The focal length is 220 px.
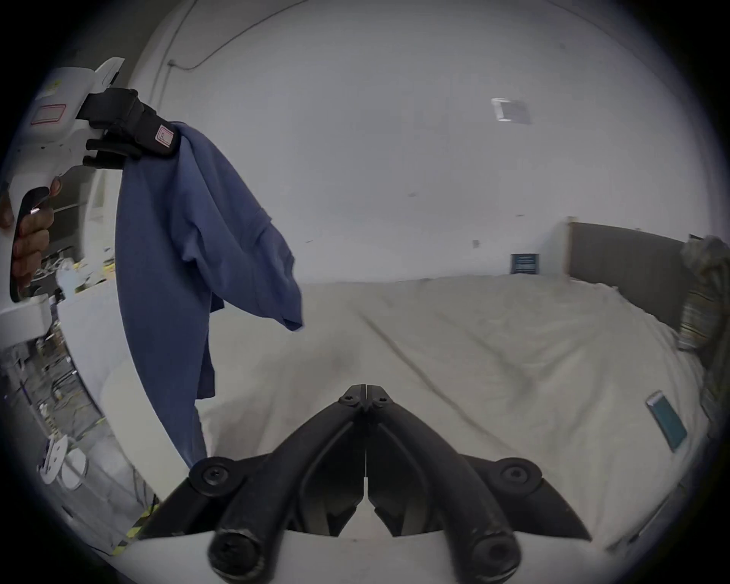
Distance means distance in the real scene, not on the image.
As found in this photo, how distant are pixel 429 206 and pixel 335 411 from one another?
1.160m

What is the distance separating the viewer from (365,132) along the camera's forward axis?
100.9 cm

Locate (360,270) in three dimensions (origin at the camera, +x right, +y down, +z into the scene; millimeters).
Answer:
(-28, -125, 1267)

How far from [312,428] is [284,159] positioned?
1.508 m

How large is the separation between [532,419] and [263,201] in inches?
65.06

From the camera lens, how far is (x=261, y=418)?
0.337m

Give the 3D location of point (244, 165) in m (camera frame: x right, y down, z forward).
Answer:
(-0.879, -0.919, 1.242)

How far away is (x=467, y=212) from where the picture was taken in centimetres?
102.1

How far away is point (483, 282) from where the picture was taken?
0.931m

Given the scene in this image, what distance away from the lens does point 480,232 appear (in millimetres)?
1033

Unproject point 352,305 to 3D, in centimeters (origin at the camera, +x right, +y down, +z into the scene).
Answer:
(-4.8, 5.2, 84.4)

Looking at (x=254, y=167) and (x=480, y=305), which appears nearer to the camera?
(x=480, y=305)

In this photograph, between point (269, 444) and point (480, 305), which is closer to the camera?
point (269, 444)

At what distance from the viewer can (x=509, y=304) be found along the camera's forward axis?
2.151 feet

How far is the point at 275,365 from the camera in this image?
0.496 meters

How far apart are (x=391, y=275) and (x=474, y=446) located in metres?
1.038

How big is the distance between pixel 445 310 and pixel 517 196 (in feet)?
2.742

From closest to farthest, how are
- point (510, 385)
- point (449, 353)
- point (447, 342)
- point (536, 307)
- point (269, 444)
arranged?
point (269, 444), point (510, 385), point (449, 353), point (447, 342), point (536, 307)

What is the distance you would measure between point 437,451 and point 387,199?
1.196 meters

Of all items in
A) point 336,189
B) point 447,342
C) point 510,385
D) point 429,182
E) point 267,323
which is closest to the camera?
point 510,385

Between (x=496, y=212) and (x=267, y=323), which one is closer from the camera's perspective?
(x=267, y=323)

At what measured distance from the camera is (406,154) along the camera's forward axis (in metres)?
1.003

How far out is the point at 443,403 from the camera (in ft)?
1.103
